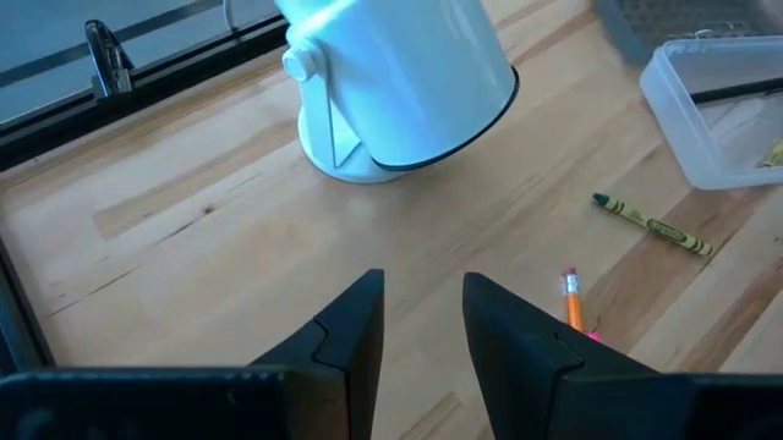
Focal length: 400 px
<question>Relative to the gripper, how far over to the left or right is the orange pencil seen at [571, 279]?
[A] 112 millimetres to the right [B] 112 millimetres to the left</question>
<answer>A</answer>
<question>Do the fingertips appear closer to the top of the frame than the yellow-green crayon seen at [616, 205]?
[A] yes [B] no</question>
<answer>B</answer>
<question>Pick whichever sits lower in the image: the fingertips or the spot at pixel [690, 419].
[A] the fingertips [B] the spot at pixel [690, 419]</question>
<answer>B</answer>
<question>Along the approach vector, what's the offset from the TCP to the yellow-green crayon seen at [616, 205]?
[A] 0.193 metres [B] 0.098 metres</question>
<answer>A</answer>
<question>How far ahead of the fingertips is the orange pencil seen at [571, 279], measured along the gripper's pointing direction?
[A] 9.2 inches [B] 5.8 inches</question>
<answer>B</answer>
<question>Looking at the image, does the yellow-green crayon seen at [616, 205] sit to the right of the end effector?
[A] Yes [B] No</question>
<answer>A</answer>
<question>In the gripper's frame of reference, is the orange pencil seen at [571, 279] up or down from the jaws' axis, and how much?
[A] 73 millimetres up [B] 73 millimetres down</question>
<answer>B</answer>
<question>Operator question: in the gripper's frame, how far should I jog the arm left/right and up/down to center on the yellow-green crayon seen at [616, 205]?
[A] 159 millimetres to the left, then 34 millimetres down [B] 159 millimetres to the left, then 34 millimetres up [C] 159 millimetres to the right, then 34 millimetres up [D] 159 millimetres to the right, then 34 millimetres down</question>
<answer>D</answer>
